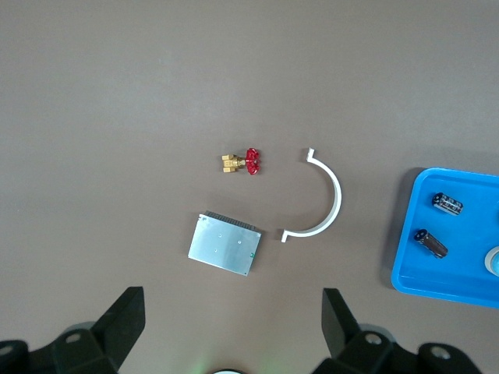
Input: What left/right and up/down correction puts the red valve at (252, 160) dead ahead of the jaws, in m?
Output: right 0.01 m, up 0.08 m
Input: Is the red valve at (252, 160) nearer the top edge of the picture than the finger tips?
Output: yes
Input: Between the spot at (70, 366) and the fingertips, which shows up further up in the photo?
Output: the fingertips
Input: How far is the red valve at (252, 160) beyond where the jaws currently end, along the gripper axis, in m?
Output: 0.42 m
